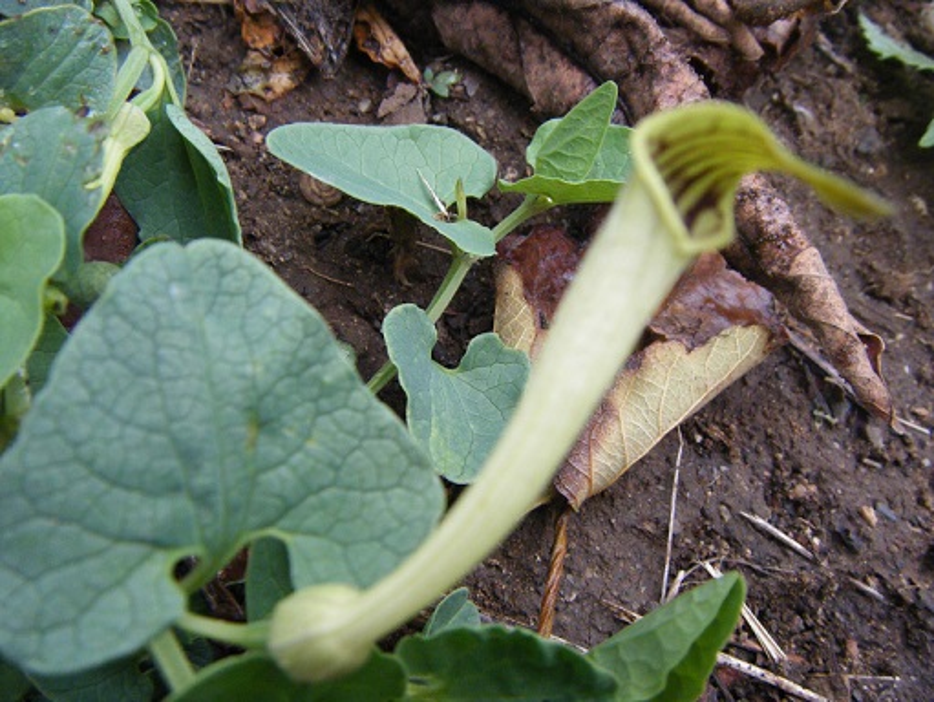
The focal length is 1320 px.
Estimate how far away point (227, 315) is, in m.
0.098
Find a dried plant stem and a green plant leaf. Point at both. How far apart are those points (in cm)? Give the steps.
Dried plant stem: at (779, 536), depth ≈ 14.0 cm
Green plant leaf: at (395, 169), depth ≈ 13.6 cm
Offset in the image plane ≈ 5.6 cm
Depth offset = 14.0 − 13.6 = 0.4 cm
Distance = √(offset in the image plane² + depth offset²) = √(5.6² + 0.4²) = 5.6 cm
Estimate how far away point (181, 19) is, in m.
0.152
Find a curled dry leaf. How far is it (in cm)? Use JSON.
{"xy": [658, 370], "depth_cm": 14.1}
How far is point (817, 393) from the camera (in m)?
0.151
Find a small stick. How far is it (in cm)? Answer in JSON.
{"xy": [673, 514], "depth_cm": 14.0}
